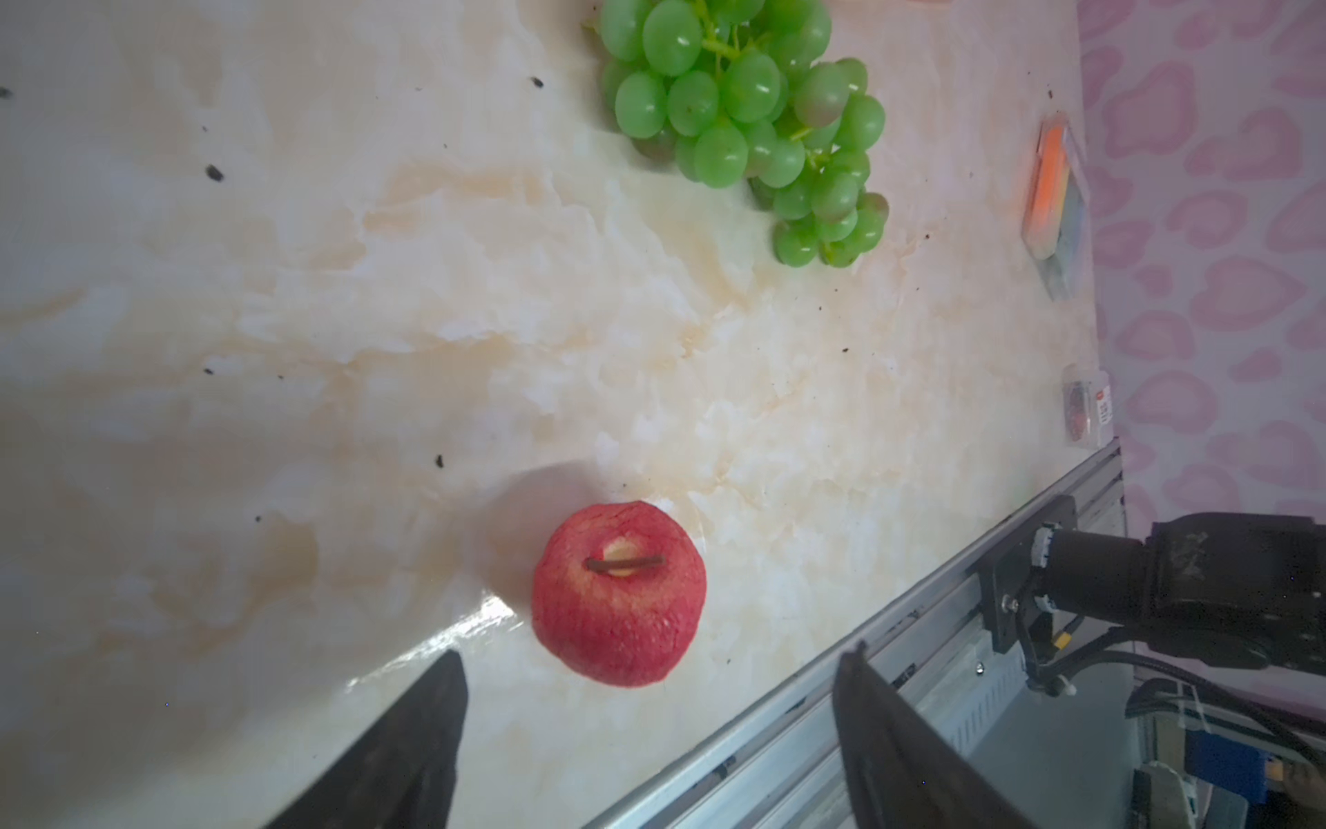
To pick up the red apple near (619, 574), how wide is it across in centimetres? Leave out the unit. 4.8
